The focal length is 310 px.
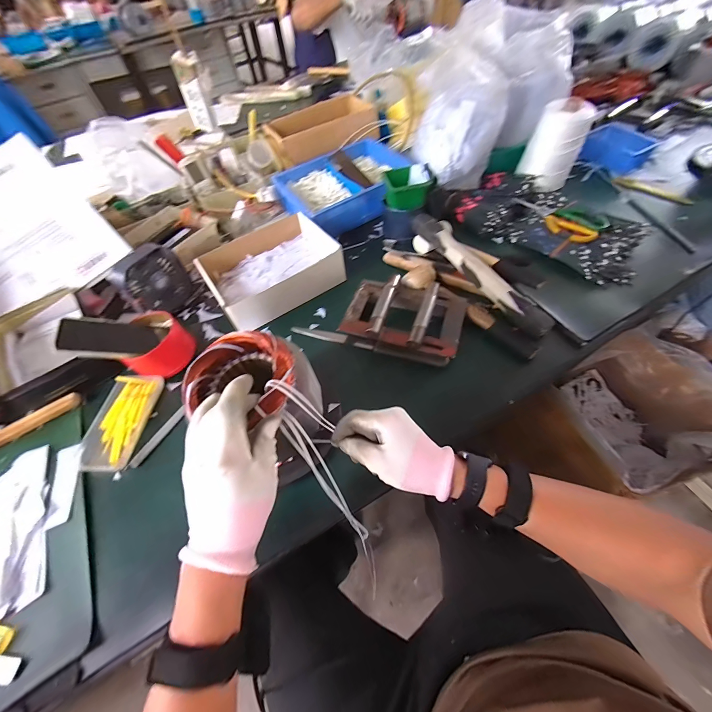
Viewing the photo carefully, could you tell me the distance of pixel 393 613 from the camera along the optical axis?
924mm

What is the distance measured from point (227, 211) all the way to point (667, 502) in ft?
5.363

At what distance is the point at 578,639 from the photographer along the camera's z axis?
38.2 cm

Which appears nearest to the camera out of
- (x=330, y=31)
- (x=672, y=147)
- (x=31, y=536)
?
(x=31, y=536)

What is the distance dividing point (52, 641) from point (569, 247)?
3.085 ft

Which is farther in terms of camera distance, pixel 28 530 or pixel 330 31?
pixel 330 31

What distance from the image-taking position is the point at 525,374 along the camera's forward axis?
0.515m

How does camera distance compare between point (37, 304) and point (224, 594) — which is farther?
point (37, 304)

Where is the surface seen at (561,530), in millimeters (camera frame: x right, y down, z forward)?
(210, 179, 320)

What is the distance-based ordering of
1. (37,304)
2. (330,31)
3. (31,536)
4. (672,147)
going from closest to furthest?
(31,536)
(37,304)
(672,147)
(330,31)

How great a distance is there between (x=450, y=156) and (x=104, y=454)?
0.859m

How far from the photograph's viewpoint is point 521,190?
0.734m

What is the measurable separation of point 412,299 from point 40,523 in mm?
634

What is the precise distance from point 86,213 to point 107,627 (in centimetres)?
66.8

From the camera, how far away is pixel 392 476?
12.75 inches

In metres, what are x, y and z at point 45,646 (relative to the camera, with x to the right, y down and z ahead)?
(-0.339, 0.318, 0.342)

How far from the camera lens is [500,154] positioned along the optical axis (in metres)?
0.794

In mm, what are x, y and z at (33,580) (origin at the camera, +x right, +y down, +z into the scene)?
(-391, 273, 379)

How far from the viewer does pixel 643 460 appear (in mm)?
834

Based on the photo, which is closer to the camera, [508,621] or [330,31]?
[508,621]

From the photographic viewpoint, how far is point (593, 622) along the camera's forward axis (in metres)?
0.408

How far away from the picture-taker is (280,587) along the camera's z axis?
51.4 centimetres

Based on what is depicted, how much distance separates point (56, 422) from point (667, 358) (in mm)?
1375
